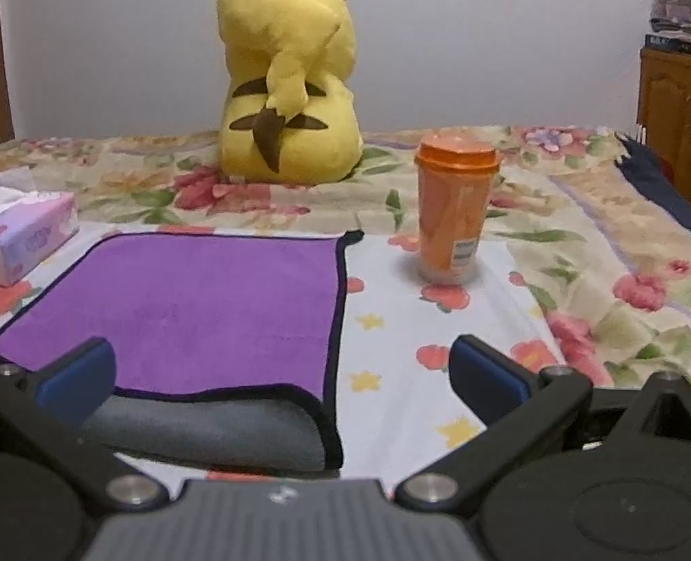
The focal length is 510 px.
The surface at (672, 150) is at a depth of 1.488 m.
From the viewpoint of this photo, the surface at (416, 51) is 1.637 m away.
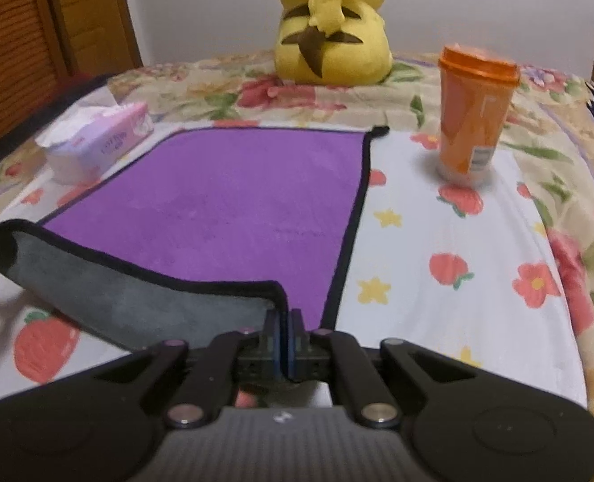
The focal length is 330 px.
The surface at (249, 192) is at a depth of 0.318 m.
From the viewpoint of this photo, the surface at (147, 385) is 0.063 m away.
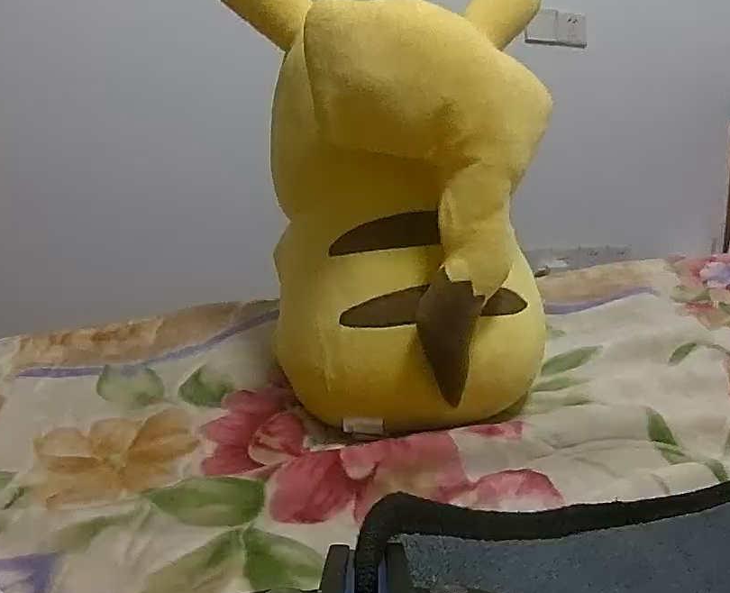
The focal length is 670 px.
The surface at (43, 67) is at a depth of 1.291 m.
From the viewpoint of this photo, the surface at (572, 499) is 0.449 m away.
